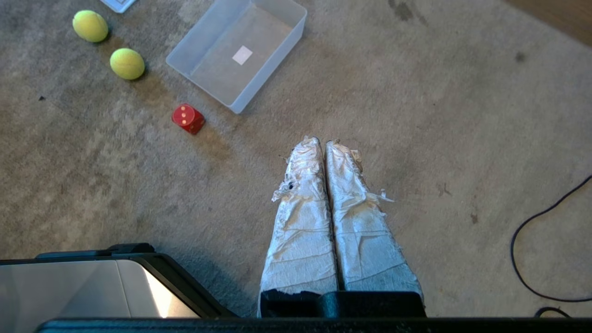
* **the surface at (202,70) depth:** 686 mm
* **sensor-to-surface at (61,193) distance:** 649 mm
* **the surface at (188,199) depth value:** 639 mm
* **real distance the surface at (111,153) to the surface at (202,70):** 278 mm
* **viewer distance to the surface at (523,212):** 619 mm
